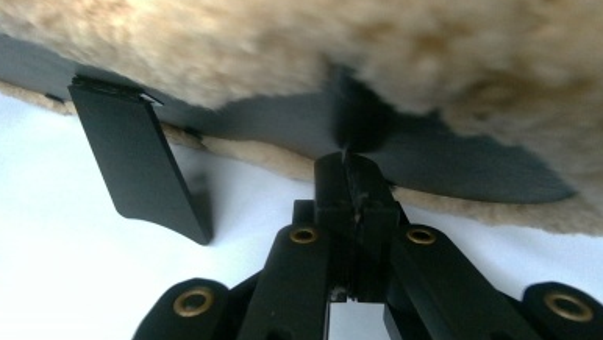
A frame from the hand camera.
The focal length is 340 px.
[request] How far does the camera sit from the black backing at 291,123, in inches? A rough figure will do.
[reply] 4 inches.
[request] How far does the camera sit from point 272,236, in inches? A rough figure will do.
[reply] 6 inches.
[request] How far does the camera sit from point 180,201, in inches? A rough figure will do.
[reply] 5 inches.
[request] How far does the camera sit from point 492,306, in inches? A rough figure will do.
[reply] 2 inches.
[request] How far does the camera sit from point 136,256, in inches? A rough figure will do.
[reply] 6 inches.
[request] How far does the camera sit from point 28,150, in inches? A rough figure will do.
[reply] 8 inches.
